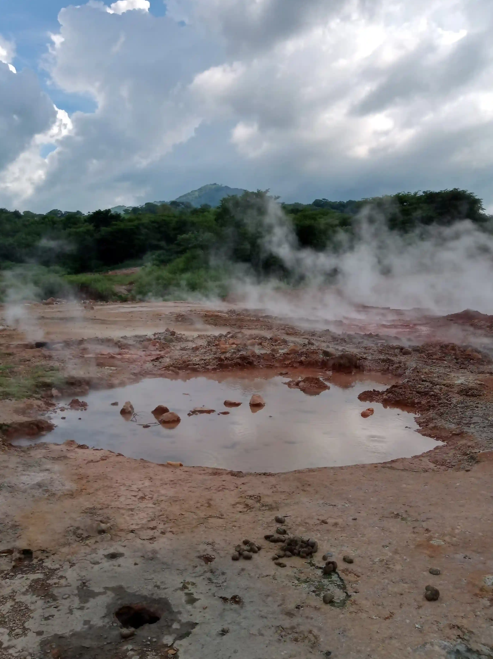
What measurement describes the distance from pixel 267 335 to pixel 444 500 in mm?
8075

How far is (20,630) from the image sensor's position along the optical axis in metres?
2.79

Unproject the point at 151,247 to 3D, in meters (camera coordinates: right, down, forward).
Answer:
(-5.53, -4.78, 31.67)

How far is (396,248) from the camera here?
2401cm

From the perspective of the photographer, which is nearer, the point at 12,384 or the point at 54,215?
the point at 12,384

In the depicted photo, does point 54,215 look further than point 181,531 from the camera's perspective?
Yes

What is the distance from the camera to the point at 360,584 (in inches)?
125

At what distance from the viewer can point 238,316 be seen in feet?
51.8

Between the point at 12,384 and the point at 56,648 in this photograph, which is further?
the point at 12,384

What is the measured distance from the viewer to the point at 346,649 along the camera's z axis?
2655 millimetres

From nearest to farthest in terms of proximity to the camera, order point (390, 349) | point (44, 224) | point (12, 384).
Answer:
point (12, 384) → point (390, 349) → point (44, 224)

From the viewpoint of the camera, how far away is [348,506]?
14.0 ft

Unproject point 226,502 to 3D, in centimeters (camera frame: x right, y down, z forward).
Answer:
(-16, 137, 434)

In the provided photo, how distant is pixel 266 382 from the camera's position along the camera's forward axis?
8.96 metres

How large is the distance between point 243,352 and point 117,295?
13231 mm

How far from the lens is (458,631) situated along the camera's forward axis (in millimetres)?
2771

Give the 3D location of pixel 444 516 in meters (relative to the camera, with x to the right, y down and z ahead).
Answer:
(1.48, 1.39, 4.05)

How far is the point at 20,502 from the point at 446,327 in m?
11.8

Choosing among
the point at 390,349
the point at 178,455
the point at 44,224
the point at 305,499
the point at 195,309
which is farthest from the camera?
the point at 44,224

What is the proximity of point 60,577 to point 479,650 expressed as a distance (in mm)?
2300

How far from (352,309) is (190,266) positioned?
10040mm

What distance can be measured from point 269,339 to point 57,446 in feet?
20.8

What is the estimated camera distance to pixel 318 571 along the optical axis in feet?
10.9
